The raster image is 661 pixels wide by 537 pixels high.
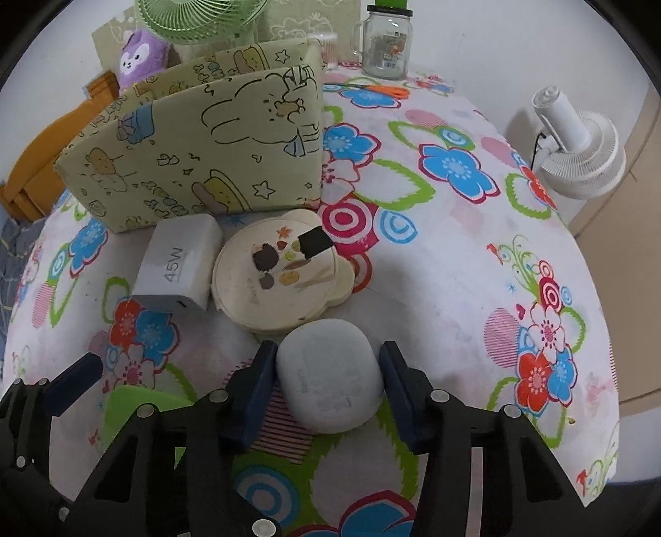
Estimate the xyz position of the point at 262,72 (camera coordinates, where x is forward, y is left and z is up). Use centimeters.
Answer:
(8.3, 3.0, 9.5)

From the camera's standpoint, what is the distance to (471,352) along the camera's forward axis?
123 mm

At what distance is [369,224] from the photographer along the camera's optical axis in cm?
16.4

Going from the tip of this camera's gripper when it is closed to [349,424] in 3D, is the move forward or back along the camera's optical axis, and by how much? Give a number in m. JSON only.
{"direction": "back", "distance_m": 0.035}

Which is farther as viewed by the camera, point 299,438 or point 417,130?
point 417,130

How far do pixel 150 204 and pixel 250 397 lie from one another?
0.154 m

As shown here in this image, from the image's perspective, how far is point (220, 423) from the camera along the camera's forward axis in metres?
0.066

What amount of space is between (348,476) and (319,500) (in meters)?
0.020

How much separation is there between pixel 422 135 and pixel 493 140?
11.1 centimetres

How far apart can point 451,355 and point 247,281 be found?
11.9 centimetres

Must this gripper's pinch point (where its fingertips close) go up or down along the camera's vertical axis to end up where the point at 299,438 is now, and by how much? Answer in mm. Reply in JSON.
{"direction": "down", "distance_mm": 39}

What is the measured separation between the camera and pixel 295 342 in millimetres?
111

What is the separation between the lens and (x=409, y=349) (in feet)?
0.414

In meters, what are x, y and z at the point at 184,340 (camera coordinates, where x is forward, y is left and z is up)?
(0.130, 0.085, -0.034)

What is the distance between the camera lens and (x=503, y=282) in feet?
0.466

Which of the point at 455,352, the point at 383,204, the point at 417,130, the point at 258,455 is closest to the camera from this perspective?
the point at 258,455

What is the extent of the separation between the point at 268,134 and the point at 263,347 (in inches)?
4.13

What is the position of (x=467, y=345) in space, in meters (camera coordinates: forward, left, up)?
(0.125, -0.078, -0.035)

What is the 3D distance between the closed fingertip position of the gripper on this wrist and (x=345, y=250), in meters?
0.062

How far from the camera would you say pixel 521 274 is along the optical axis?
0.475 feet

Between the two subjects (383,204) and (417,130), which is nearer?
(383,204)

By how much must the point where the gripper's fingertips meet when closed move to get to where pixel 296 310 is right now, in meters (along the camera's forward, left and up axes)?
(0.000, 0.018, 0.022)

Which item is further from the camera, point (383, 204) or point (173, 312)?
point (383, 204)

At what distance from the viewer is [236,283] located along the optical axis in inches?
5.38

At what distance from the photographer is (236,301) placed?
0.132 meters

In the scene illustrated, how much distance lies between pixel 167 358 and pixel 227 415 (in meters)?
0.084

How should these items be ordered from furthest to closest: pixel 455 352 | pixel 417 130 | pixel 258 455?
pixel 417 130 → pixel 455 352 → pixel 258 455
